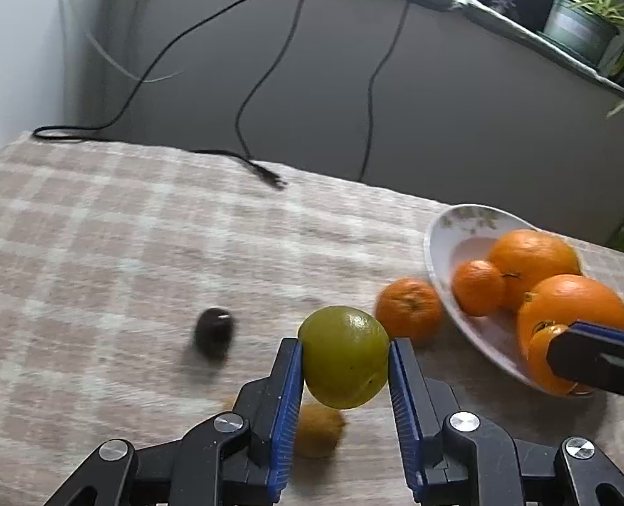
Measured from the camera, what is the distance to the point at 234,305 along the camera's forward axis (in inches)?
8.31

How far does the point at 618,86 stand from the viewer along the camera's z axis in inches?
20.31

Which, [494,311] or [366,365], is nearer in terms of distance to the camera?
[366,365]

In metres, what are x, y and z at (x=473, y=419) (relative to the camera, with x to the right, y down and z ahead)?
(0.036, 0.038, 0.077)

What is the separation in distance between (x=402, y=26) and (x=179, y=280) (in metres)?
0.457

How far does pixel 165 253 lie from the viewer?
0.729 feet

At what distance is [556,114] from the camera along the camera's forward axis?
56.5 centimetres

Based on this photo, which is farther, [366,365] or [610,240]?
[610,240]

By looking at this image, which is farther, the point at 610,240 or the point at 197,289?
the point at 610,240

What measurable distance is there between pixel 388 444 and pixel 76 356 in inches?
6.31

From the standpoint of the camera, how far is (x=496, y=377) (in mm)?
219

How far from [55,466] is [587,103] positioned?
33.06 inches

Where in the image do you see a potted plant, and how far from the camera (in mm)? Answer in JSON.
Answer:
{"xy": [586, 15], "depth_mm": 473}

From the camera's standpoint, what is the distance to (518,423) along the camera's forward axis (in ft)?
0.645

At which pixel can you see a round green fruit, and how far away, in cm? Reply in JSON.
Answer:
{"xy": [344, 357], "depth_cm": 11.2}

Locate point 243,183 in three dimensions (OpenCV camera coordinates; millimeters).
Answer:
(-53, -53, 291)

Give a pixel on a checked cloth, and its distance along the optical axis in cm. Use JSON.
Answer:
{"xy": [72, 260], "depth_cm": 19.6}

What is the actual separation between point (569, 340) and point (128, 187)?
10.80 inches

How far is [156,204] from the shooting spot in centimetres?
24.8

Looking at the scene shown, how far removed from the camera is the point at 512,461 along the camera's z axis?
0.201 feet
